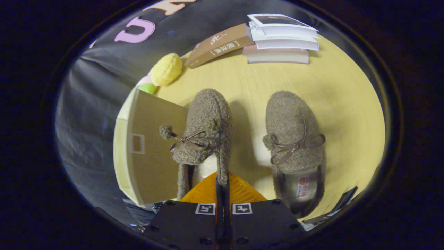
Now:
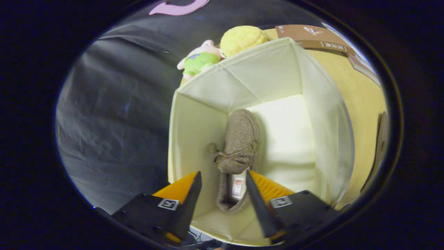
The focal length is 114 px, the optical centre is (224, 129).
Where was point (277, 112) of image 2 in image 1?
hidden
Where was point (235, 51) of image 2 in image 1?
[155, 81]
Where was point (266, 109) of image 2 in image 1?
hidden
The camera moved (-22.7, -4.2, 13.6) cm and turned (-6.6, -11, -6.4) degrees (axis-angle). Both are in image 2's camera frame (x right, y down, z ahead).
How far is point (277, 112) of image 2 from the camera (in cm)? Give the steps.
In image 1: hidden, so can't triangulate
Depth by eye ≈ 22.0 cm
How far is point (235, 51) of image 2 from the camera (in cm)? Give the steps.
In image 1: (155, 81)
Lens distortion: too large to triangulate
Depth by eye ≈ 26.8 cm
